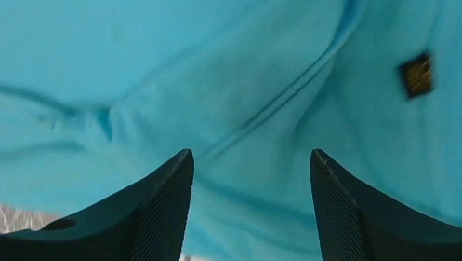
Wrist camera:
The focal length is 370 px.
[request] For a robot that picked up the teal fabric @ column 236, row 22, which way would it carry it to reach the small black label, left or right in the frame?
[A] right
[B] left
[reply] [A] right
[request] Image-space vertical direction needed to move the teal fabric @ column 236, row 22 onto the small black label: up or down?
[A] down
[B] up
[reply] [A] down
[request] Would the gripper's fingertips pass the teal fabric @ column 236, row 22 on a forward move of 10cm?
[A] No
[B] Yes
[reply] [B] Yes
